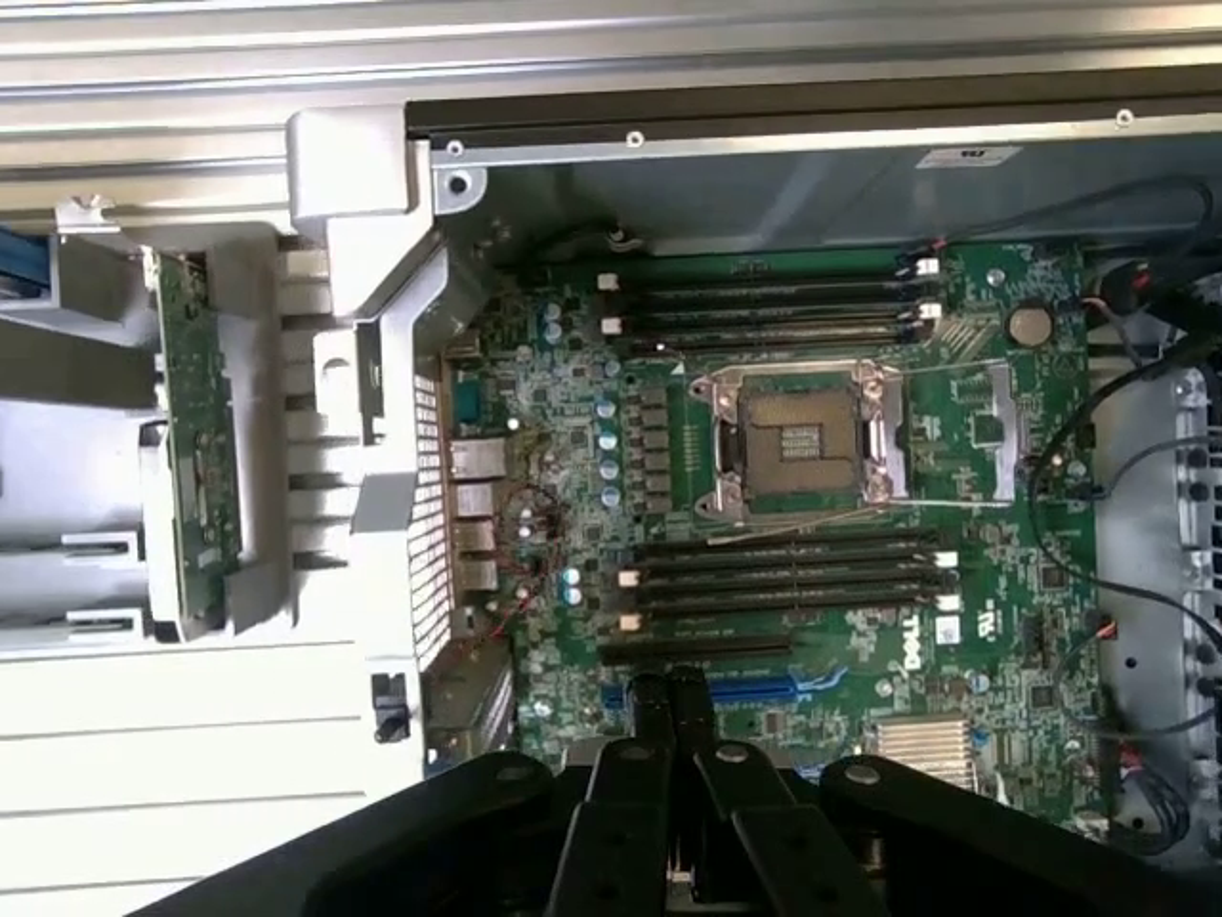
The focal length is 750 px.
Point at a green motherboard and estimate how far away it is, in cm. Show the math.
Position in the image: (936, 658)
Edges: (499, 556), (1033, 537)
Span in the image = sqrt((1033 - 499)^2 + (556 - 537)^2) = 534 px
Actual span: about 25.7 cm
Depth = focal length * actual span / span in the image = 750 * 25.7 / 534 = 36.1 cm
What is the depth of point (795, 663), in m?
0.361
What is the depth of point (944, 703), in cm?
36.2
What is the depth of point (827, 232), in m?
0.332
